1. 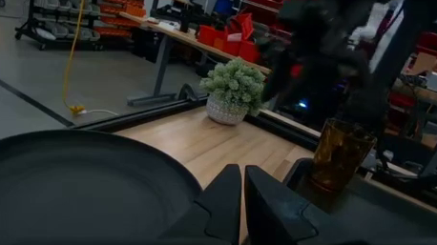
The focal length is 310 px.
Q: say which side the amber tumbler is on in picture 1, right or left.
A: Right.
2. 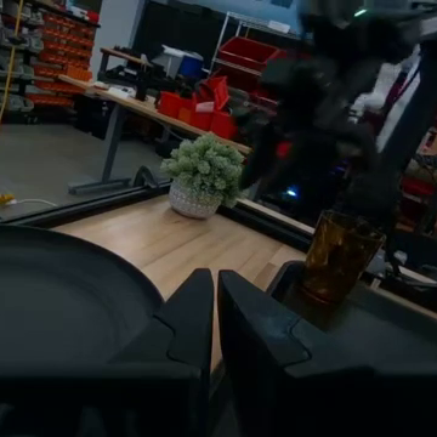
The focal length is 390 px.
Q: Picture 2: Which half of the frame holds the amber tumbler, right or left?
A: Right.
